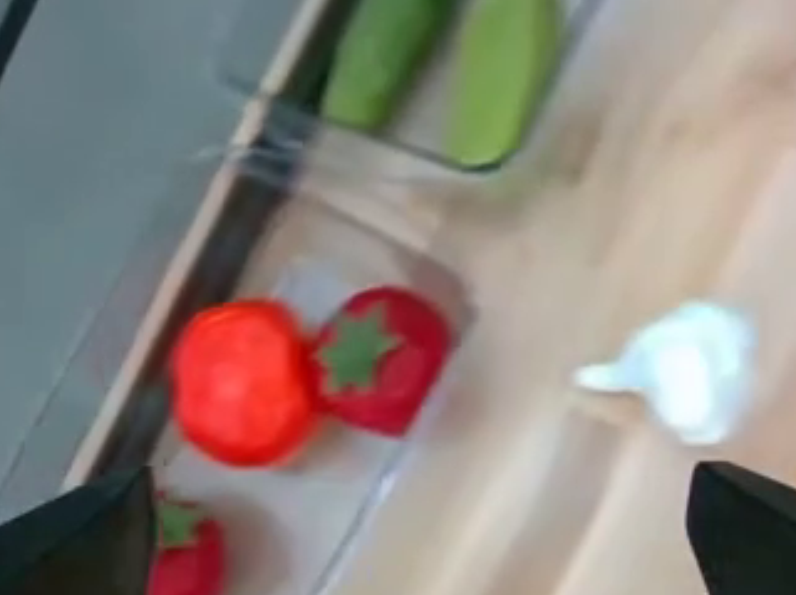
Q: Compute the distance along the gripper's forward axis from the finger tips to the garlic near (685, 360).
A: About 20.1 centimeters.
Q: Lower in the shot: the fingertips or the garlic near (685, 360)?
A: The fingertips are lower in the shot.
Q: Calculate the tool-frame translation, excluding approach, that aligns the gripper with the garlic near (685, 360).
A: It's 12.1 centimeters to the right and 5.0 centimeters down.
